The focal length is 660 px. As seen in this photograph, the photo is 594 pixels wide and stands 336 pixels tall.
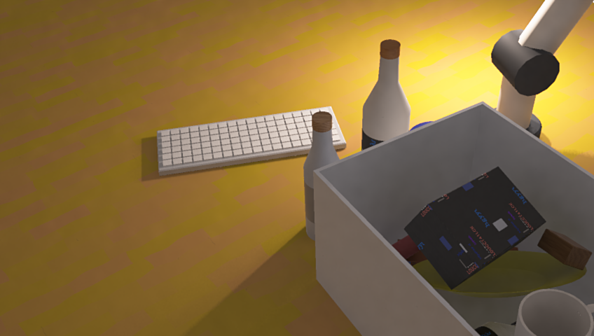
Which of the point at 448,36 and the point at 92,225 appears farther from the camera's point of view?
the point at 448,36

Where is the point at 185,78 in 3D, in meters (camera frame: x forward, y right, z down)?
(1.494, -0.253, -0.204)

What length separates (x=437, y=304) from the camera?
28.12 inches

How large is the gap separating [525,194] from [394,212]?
194mm

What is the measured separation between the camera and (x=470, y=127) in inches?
39.55

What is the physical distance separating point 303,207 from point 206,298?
247 mm

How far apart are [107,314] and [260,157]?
1.358 feet

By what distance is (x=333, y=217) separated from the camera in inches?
34.55

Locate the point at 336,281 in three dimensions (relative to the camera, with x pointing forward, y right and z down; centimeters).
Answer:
(95.1, 5.7, 16.3)

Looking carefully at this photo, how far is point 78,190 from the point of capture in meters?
1.21

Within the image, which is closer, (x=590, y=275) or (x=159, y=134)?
(x=590, y=275)

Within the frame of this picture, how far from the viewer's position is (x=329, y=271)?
3.155 ft

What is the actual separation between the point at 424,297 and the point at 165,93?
88.8 cm

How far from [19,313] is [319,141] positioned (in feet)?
1.71

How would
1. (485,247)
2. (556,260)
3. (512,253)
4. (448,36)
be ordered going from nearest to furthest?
(485,247)
(556,260)
(512,253)
(448,36)

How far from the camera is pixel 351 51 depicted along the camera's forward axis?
1.56 meters

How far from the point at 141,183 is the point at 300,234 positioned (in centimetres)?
32.8

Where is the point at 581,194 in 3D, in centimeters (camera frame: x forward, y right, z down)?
(87.7, 37.8, 3.5)

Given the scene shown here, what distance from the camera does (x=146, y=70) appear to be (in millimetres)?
1527

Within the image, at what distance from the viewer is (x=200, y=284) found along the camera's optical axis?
102.4 cm

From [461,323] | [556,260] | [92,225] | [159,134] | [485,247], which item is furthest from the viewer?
[159,134]

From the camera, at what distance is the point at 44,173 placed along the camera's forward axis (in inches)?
49.21

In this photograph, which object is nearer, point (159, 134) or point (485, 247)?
point (485, 247)
